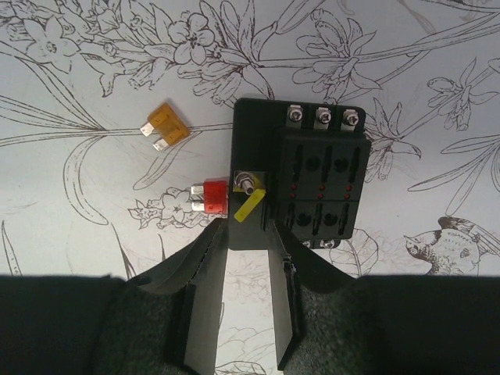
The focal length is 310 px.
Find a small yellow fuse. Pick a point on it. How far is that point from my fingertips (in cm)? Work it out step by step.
Where the fingertips would meet: pixel (240, 226), depth ≈ 14.9 cm
Small yellow fuse: pixel (164, 120), depth ≈ 15.1 cm
Ahead = object depth - fingertip depth = 15.1 - 14.9 = 0.2 cm
Right of the fingertips ≈ -3.8 cm
Down from the fingertips ≈ -5.2 cm
Total distance = sqrt(ahead^2 + right^2 + down^2) = sqrt(0.2^2 + (-3.8)^2 + (-5.2)^2) = 6.4 cm
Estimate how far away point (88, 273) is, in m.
0.176
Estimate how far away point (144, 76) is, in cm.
14.5
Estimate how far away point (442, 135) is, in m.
0.182
